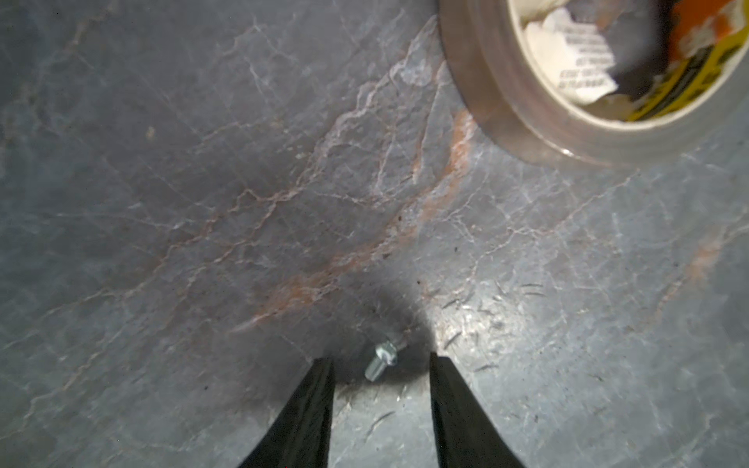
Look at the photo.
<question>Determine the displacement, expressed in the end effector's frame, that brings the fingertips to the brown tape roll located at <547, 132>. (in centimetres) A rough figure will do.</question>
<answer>Right: 5cm, up: 8cm and forward: 1cm.</answer>
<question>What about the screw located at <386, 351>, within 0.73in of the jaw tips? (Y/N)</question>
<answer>Y.</answer>
